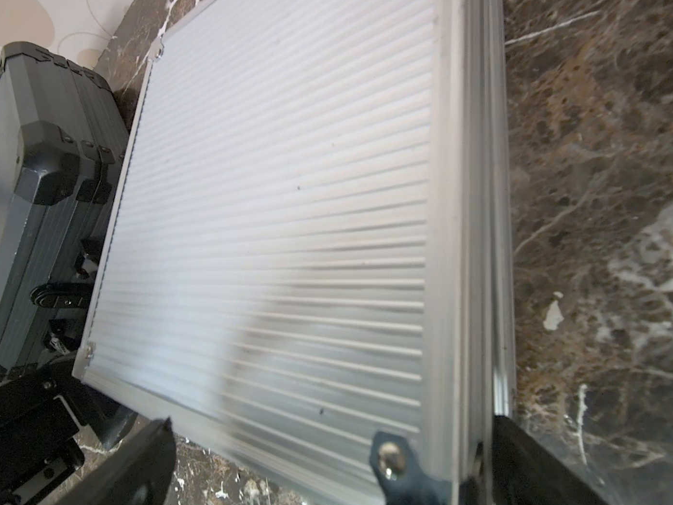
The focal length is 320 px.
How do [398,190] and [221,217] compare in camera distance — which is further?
[221,217]

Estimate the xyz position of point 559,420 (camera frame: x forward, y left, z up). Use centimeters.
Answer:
(13.1, -8.8, -6.2)

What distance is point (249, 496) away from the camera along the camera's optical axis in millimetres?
226

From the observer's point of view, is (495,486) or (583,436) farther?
(583,436)

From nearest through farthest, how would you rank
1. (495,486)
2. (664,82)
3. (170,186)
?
(495,486) → (664,82) → (170,186)

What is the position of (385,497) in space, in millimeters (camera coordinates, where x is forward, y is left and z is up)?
(86, -13, -60)

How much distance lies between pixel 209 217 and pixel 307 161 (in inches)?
2.24

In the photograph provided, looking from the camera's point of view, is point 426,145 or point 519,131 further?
point 519,131

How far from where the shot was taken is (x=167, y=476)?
0.09 meters

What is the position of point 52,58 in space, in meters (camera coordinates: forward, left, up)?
(0.357, 0.324, 0.206)

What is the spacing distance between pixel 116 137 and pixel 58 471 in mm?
283

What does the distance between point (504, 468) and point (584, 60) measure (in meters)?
0.15

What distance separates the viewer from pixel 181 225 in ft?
0.54

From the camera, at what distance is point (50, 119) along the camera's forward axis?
283mm

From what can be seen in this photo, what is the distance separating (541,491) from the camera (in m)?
0.07

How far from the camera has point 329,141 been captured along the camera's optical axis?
12.2cm

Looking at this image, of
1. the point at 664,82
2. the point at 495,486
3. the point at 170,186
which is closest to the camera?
the point at 495,486

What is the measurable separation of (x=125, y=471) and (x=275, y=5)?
0.587ft

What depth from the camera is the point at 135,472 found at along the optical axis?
0.08 metres

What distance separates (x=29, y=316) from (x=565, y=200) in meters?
0.48

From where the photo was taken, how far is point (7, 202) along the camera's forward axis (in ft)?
0.91

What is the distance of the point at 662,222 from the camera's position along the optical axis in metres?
0.12

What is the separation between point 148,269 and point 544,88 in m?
0.21
